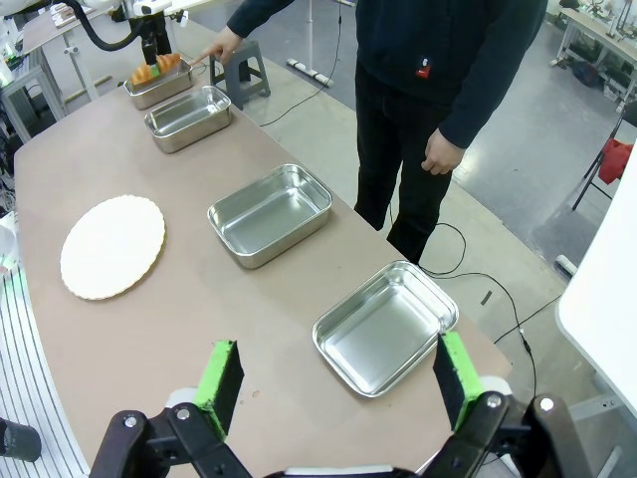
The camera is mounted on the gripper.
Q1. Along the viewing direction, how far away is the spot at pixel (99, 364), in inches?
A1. Depth: 18 in.

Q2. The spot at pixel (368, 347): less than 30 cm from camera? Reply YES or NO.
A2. NO.

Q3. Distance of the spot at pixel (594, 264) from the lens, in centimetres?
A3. I'd estimate 57 cm.

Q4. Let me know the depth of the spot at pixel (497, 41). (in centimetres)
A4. About 51 cm.

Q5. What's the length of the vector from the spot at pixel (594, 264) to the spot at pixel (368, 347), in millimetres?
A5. They're about 502 mm apart.

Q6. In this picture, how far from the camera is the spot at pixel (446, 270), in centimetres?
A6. The camera is 158 cm from the spot at pixel (446, 270).

